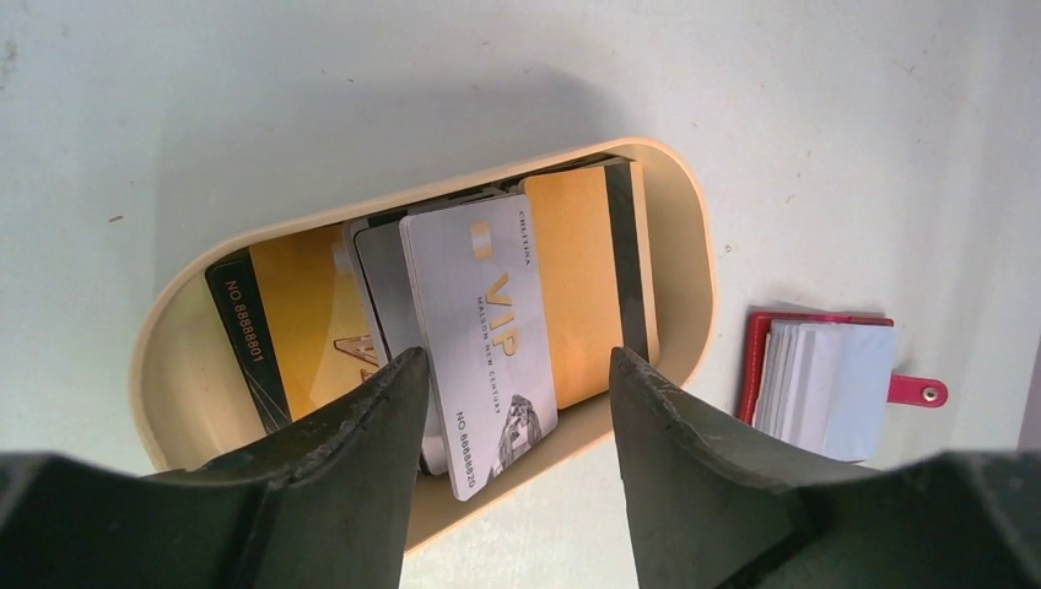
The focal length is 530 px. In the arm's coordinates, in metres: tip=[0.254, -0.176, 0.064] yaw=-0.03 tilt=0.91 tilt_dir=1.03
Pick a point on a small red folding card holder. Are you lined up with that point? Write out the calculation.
Small red folding card holder: at (912, 392)
Spot straight below the gripper: (491, 349)
Gap right in the image ~ 0.360 m
Gap up in the image ~ -0.081 m
Image right, in the arm's axes = (cos(yaw), sin(yaw)) = (cos(-0.03), sin(-0.03)) = (1.000, -0.030)
Image up, in the arm's axes = (-sin(yaw), cos(yaw)) = (0.030, 1.000)
Move = gap right * image right + gap up * image up = 0.360 * (1.000, -0.030) + (-0.081) * (0.030, 1.000) = (0.358, -0.092) m
New position = tip + move = (0.254, -0.176) + (0.358, -0.092) = (0.612, -0.268) m
Length of the move = sqrt(0.358**2 + (-0.092)**2) = 0.370 m
Lined up (within 0.02 m)? 0.370 >= 0.02, so no
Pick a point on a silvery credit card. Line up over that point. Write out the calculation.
Silvery credit card: at (472, 258)
Spot straight below the gripper: (491, 349)
Gap right in the image ~ -0.006 m
Gap up in the image ~ 0.028 m
Image right, in the arm's axes = (cos(yaw), sin(yaw)) = (cos(-0.03), sin(-0.03)) = (1.000, -0.030)
Image up, in the arm's axes = (-sin(yaw), cos(yaw)) = (0.030, 1.000)
Move = gap right * image right + gap up * image up = -0.006 * (1.000, -0.030) + 0.028 * (0.030, 1.000) = (-0.005, 0.028) m
New position = tip + move = (0.254, -0.176) + (-0.005, 0.028) = (0.249, -0.148) m
Length of the move = sqrt((-0.005)**2 + 0.028**2) = 0.028 m
Lined up before moving (within 0.02 m)? 0.028 >= 0.02, so no
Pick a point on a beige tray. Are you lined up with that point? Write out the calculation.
Beige tray: at (197, 417)
Spot straight below the gripper: (491, 349)
Gap right in the image ~ -0.079 m
Gap up in the image ~ -0.015 m
Image right, in the arm's axes = (cos(yaw), sin(yaw)) = (cos(-0.03), sin(-0.03)) = (1.000, -0.030)
Image up, in the arm's axes = (-sin(yaw), cos(yaw)) = (0.030, 1.000)
Move = gap right * image right + gap up * image up = -0.079 * (1.000, -0.030) + (-0.015) * (0.030, 1.000) = (-0.079, -0.013) m
New position = tip + move = (0.254, -0.176) + (-0.079, -0.013) = (0.175, -0.189) m
Length of the move = sqrt((-0.079)**2 + (-0.013)**2) = 0.080 m
Lined up (within 0.02 m)? 0.080 >= 0.02, so no
